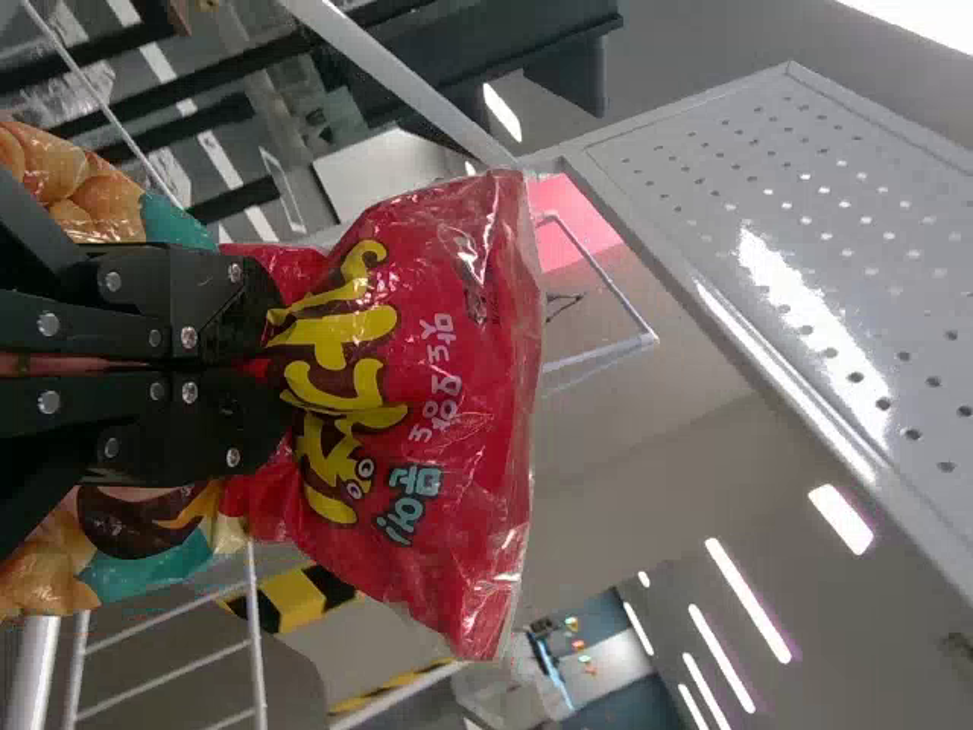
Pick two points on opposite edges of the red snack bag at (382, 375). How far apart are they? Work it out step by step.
True size ≈ 12.9 cm
Edge pixels: (374, 596), (390, 201)
Size in the image = √((390 - 374)² + (596 - 201)²) = 395 px
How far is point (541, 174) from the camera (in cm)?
42.2
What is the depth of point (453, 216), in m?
0.20
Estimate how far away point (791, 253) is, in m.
0.32
